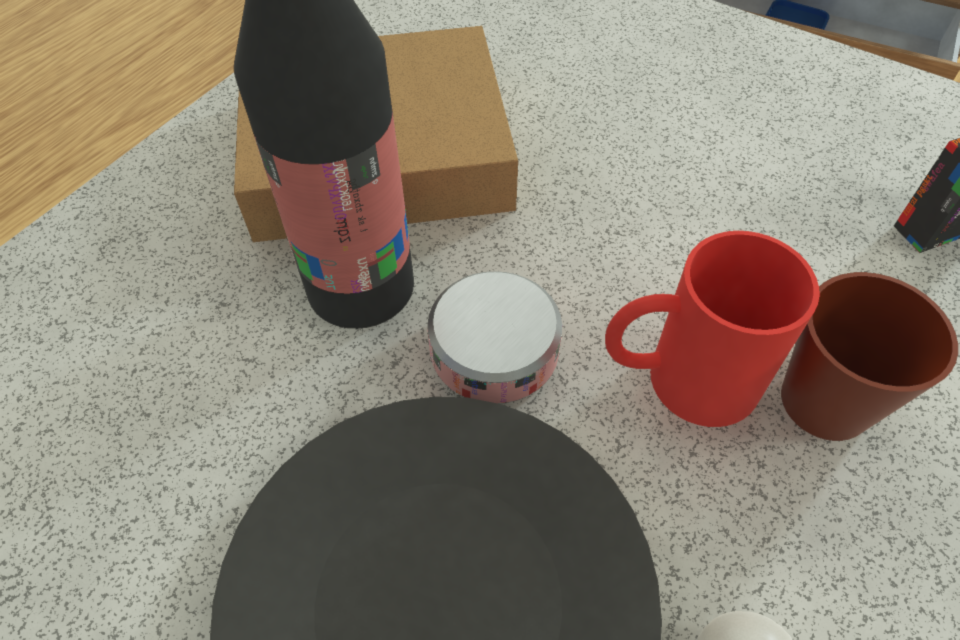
1. How far from the mug seen at column 713, row 350 is the can seen at column 494, row 336?
(1) 13.1 centimetres (2) 8.1 centimetres (3) 34.0 centimetres (4) 21.1 centimetres
1
2. farther from camera: the can seen at column 494, row 336 than point column 249, row 627?
(1) Yes (2) No
1
3. Going by depth from the camera, is point column 113, row 439 the nearer one relative to point column 146, row 624?
(1) No (2) Yes
1
